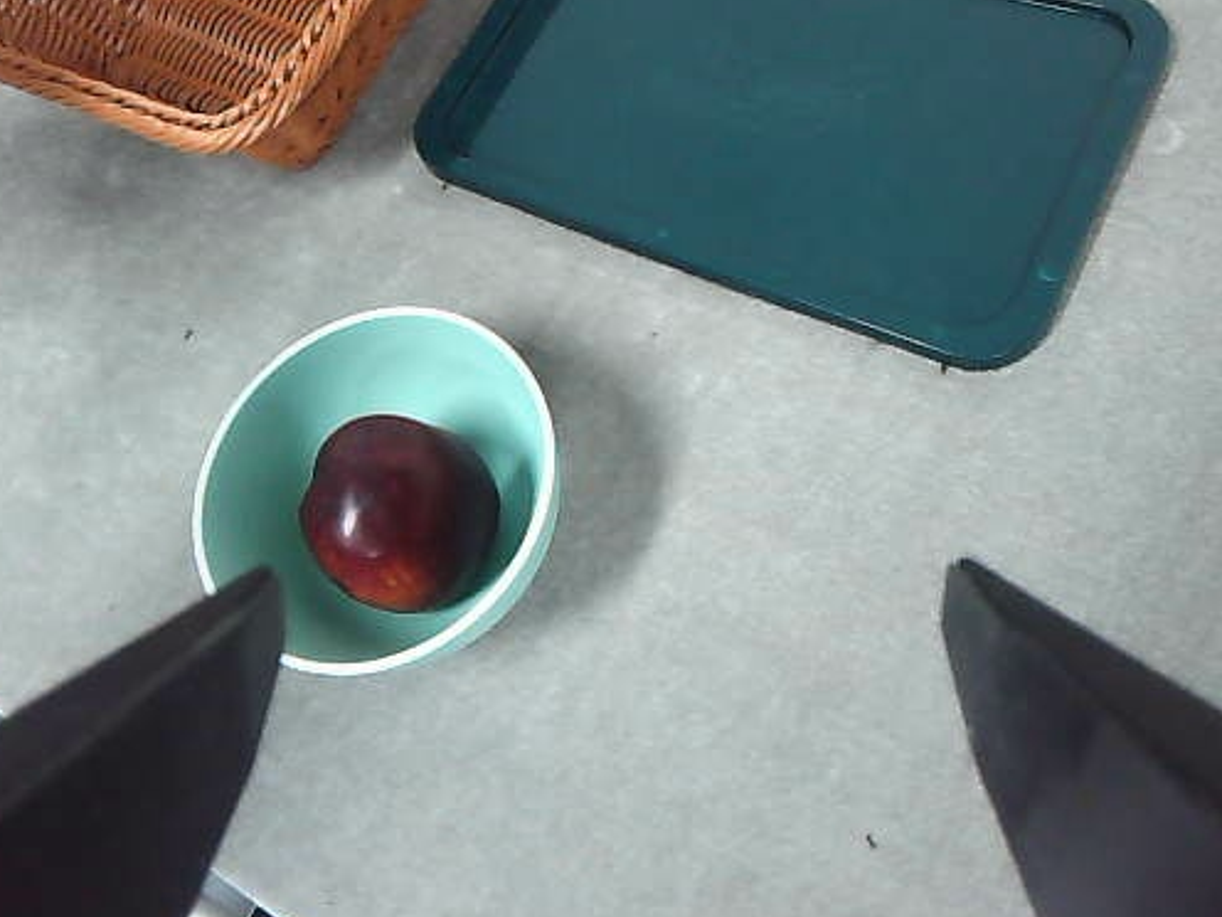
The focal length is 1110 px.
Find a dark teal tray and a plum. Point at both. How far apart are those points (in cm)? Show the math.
Dark teal tray: pixel (870, 136), depth: about 42.1 cm
Plum: pixel (400, 513), depth: about 33.5 cm
Difference in the image plane: about 20.7 cm
Depth difference = 42.1 - 33.5 = 8.6 cm
Distance = sqrt(difference in the image plane^2 + depth difference^2) = sqrt(20.7^2 + 8.6^2) = 22.4 cm
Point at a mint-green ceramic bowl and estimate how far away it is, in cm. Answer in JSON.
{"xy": [415, 361], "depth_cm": 38.9}
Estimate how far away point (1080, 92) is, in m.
0.41
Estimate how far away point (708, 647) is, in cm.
35.5
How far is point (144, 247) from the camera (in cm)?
49.0
